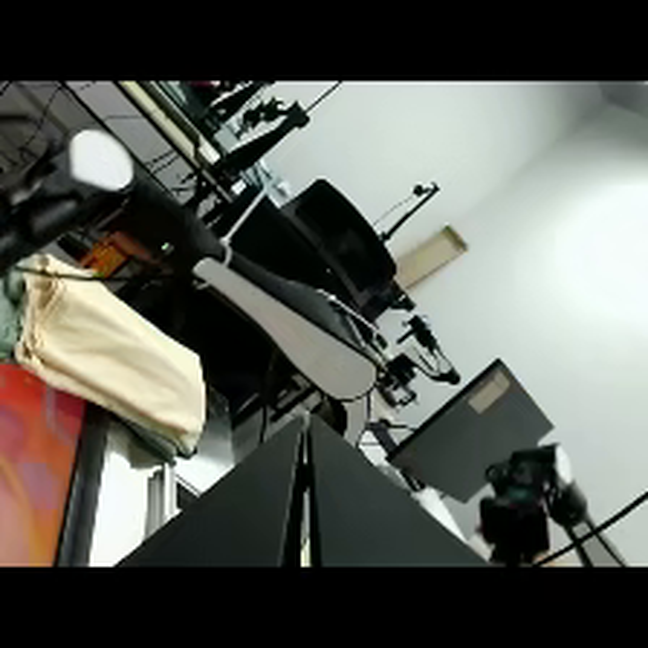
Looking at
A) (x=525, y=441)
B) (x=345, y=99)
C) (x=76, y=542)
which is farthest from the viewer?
(x=345, y=99)

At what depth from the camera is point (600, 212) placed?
3.98 meters

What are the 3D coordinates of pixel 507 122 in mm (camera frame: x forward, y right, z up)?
(4343, 1289, 1325)

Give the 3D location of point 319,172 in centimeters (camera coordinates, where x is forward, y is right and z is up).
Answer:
(421.0, 10.8, 98.4)

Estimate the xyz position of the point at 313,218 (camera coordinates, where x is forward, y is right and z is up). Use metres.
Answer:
(1.663, 0.029, 0.278)

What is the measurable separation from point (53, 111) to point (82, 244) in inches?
36.35

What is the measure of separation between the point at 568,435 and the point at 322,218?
7.012 feet

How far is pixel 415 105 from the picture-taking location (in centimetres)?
414.1

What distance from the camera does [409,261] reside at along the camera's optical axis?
4717mm

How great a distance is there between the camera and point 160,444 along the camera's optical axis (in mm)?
998

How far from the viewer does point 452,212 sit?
4.59m

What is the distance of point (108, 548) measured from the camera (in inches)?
30.45

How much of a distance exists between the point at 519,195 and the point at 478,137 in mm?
471

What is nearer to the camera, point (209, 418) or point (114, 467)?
point (114, 467)

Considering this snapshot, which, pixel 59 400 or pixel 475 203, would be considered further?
pixel 475 203

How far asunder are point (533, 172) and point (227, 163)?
113.60 inches

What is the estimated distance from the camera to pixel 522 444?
1.93 meters

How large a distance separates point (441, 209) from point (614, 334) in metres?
1.53

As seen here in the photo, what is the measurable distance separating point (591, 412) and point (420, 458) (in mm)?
1901

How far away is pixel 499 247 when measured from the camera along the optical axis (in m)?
4.31

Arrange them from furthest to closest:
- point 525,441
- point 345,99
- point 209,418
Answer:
1. point 345,99
2. point 525,441
3. point 209,418

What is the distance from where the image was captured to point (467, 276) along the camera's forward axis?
4.34m

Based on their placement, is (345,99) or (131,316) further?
(345,99)
